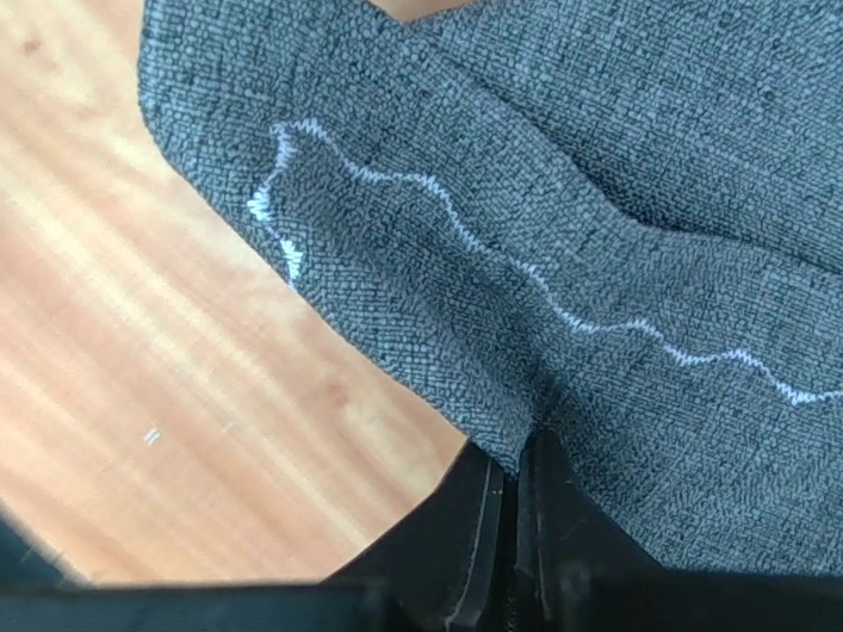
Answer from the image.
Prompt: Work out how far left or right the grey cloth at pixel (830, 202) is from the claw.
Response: 0.058m to the right

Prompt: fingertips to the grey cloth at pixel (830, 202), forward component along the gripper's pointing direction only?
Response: About 0.027m

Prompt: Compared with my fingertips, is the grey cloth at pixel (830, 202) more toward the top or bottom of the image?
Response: Top

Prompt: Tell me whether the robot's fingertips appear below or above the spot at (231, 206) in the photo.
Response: Below

